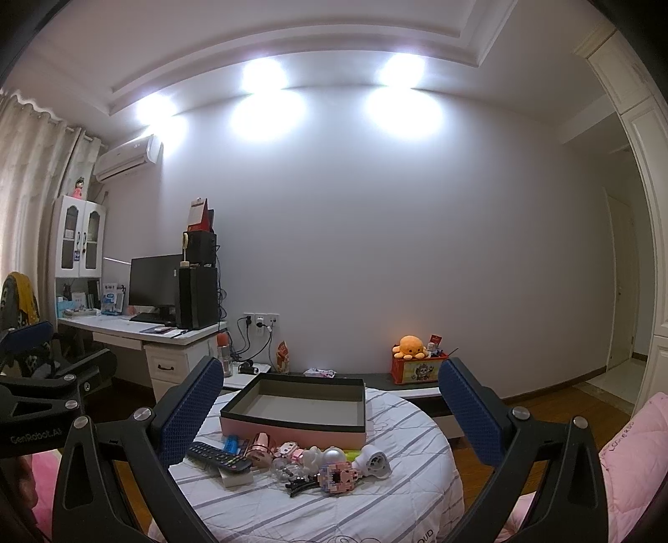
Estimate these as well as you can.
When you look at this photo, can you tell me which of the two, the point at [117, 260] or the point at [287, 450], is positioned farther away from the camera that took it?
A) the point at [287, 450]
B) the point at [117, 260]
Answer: B
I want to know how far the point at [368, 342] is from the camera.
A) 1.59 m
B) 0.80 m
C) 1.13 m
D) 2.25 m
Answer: A
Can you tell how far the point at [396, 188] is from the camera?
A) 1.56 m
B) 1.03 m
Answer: A
